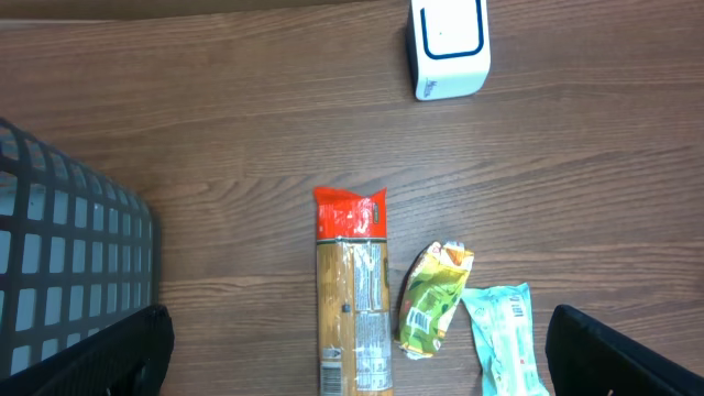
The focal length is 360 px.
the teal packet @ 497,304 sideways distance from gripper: 16.9 cm right.
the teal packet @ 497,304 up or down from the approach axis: Down.
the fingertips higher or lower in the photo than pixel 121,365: Higher.
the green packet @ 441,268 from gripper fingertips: 33.0 cm.
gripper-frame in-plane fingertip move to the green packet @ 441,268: 10.0 cm right / 17.8 cm down.
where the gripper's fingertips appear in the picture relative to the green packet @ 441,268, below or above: Below.
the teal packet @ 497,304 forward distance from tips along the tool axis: 24.9 cm.
